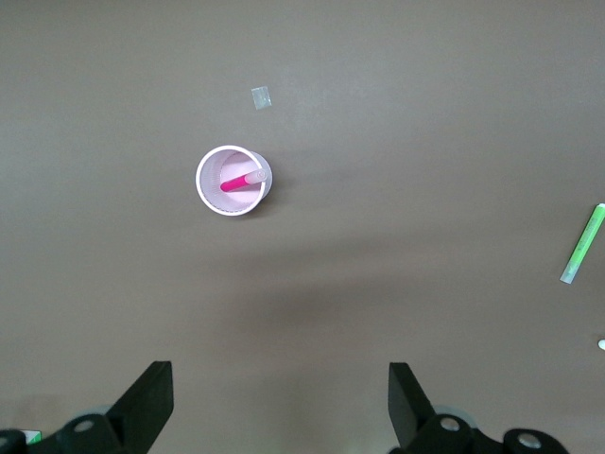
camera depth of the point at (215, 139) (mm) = 559
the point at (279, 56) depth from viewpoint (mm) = 533
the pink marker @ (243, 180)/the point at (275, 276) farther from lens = point at (275, 276)
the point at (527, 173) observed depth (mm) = 550
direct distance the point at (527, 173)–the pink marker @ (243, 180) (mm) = 424
